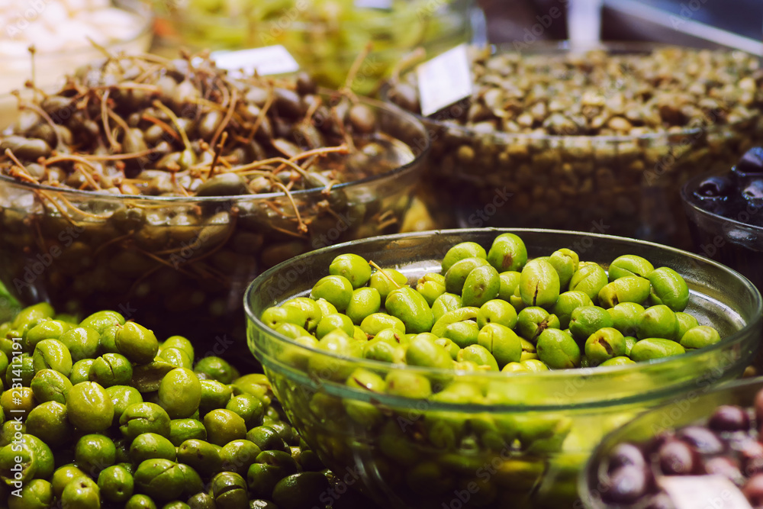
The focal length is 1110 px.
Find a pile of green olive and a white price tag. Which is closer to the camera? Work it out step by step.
Pile of green olive: at (494, 314), depth ≈ 56.2 cm
White price tag: at (256, 61), depth ≈ 84.2 cm
Comparison: 56.2 < 84.2
Closer to the camera: pile of green olive
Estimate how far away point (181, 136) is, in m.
0.718
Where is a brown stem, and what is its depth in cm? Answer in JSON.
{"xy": [226, 117], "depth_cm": 71.5}
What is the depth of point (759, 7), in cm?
98.6
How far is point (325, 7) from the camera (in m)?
0.993
